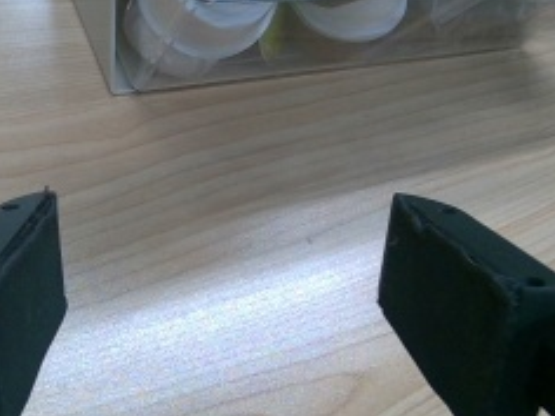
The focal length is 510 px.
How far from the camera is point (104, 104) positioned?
21.1 cm

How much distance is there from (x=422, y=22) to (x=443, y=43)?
4.4 cm

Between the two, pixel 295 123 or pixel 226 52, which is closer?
pixel 226 52

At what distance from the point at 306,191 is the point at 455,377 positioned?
135mm

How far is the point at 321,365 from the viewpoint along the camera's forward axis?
17.6cm

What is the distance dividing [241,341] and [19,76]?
14.4cm

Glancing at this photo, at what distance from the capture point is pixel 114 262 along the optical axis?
172mm

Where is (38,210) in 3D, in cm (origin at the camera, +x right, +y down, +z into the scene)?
(-4.5, 0.0, 9.0)

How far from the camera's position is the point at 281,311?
0.18 meters

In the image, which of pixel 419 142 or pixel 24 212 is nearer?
pixel 24 212

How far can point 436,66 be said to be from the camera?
301 mm

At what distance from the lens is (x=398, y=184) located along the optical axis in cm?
23.9

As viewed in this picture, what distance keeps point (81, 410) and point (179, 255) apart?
0.208ft

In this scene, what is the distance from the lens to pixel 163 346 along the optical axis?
160 millimetres

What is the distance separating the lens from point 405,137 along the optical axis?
0.849 feet

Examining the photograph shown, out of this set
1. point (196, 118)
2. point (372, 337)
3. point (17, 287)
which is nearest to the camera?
point (17, 287)

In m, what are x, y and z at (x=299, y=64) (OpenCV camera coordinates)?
(0.009, -0.068, 0.253)

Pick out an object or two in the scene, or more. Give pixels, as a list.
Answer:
- clear organizer (304,24)
